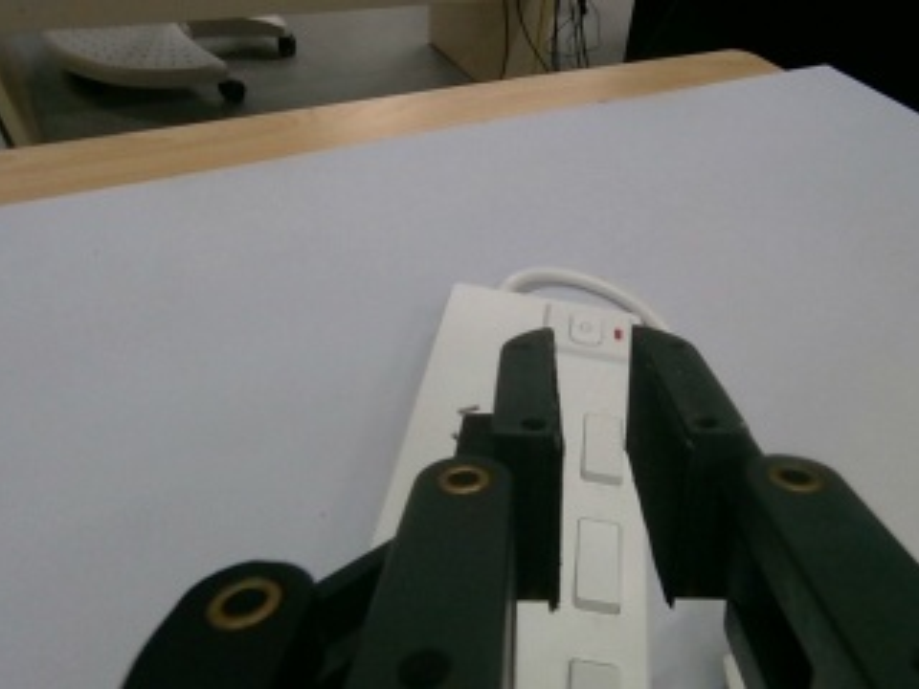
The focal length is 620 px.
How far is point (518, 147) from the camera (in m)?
0.419
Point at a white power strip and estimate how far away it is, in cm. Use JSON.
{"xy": [581, 641], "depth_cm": 17.2}
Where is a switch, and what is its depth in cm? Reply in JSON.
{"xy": [598, 544], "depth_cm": 19.3}
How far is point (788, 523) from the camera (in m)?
0.063
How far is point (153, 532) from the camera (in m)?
0.202
